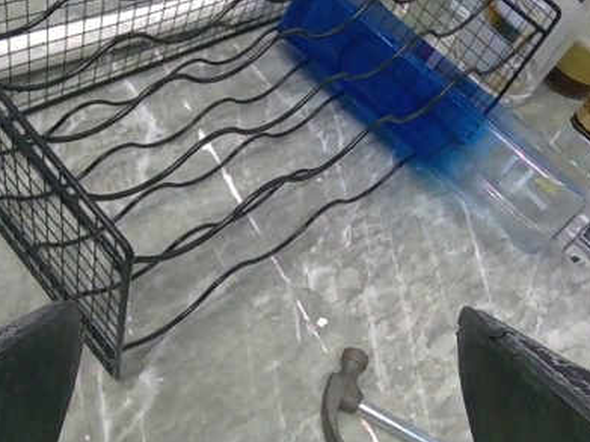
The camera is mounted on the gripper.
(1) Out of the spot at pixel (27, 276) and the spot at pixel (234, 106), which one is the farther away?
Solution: the spot at pixel (234, 106)
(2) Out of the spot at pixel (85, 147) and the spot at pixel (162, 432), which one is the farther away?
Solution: the spot at pixel (85, 147)
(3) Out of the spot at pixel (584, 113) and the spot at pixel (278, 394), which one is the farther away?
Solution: the spot at pixel (584, 113)
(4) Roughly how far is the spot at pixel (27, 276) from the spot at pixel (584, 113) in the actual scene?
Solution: approx. 46.3 cm
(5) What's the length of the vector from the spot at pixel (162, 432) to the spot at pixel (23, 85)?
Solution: approx. 26.0 cm
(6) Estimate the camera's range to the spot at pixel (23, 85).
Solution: approx. 45.7 cm
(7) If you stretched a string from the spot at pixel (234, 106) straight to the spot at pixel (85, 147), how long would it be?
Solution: approx. 12.5 cm
